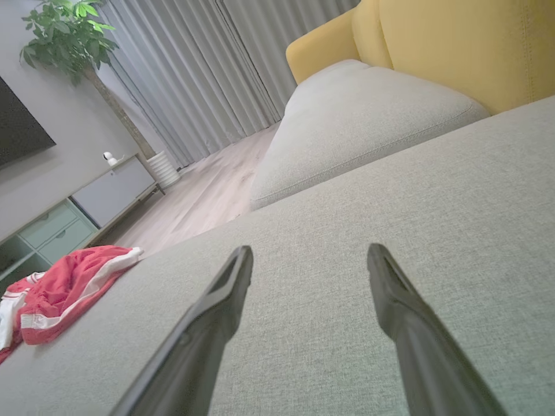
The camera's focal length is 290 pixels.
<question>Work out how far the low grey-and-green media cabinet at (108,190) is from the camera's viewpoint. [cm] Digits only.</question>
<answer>259</answer>
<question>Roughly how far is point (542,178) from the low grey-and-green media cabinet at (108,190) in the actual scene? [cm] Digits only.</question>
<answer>291</answer>
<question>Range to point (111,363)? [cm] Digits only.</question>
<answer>30</answer>
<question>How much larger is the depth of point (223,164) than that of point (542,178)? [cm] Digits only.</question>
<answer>291</answer>
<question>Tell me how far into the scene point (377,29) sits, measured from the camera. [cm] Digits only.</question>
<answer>147</answer>
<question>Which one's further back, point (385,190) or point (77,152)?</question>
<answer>point (77,152)</answer>
